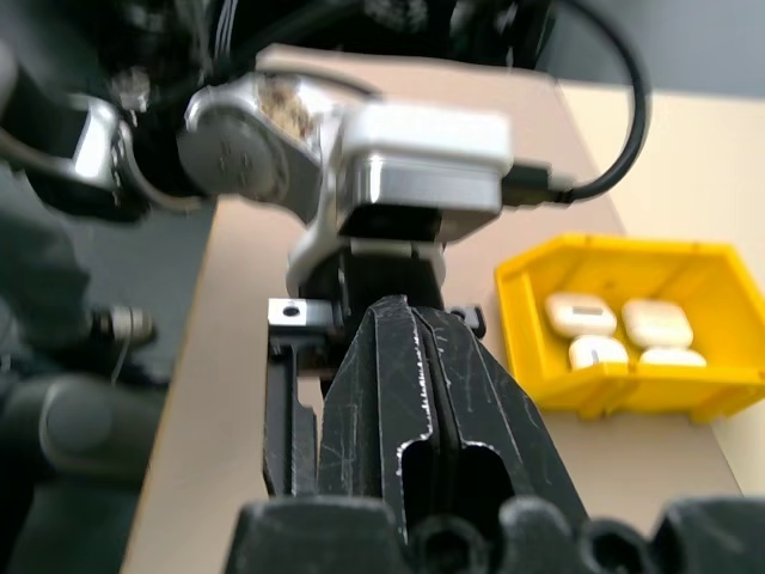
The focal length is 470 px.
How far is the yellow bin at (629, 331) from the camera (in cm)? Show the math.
True span ≈ 12.4 cm
Opposite edges: (627, 410), (632, 240)
Apparent span = √((632 − 627)² + (410 − 240)²) = 170 px
Distance = focal length × true span / apparent span = 470 × 12.4 / 170 = 34.3 cm
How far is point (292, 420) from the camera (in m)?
0.137
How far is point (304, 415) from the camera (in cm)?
14.0
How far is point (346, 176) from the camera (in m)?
0.130
